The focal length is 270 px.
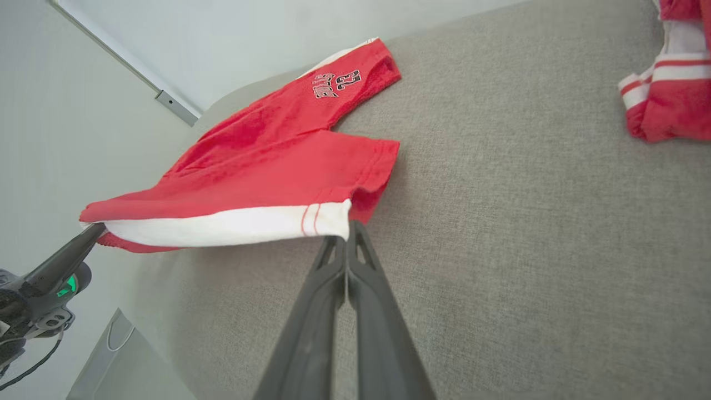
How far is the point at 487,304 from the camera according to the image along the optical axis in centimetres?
13.7

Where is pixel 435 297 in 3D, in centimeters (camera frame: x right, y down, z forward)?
(4.5, 4.5, 15.3)

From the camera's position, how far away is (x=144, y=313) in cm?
33.1

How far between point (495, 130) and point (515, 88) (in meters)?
0.043

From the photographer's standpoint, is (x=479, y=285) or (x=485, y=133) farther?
(x=485, y=133)

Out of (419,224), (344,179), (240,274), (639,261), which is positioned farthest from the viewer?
(240,274)

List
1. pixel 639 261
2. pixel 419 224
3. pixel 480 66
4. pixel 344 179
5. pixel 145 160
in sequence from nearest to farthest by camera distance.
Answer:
pixel 639 261 < pixel 419 224 < pixel 344 179 < pixel 480 66 < pixel 145 160

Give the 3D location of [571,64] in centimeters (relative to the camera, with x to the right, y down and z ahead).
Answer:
(15.3, -11.0, 18.4)

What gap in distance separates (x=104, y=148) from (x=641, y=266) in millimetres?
1242

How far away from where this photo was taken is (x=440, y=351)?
0.456 ft

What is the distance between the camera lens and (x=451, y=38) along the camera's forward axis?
281mm

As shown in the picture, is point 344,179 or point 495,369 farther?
point 344,179

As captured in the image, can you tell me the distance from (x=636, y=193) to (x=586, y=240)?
0.110 ft

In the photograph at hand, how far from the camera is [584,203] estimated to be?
0.135 metres

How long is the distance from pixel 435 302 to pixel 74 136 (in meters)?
1.167

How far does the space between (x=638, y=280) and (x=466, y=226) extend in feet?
0.261

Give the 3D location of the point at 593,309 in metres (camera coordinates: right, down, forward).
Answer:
(0.104, 0.040, 0.114)

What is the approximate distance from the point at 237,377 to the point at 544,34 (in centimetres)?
37.6

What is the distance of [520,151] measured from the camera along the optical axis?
0.168 meters

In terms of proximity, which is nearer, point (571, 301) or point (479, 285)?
point (571, 301)

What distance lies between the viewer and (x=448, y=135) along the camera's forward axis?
20.5 centimetres

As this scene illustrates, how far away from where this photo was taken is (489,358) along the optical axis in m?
0.126

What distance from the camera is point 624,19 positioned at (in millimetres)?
184
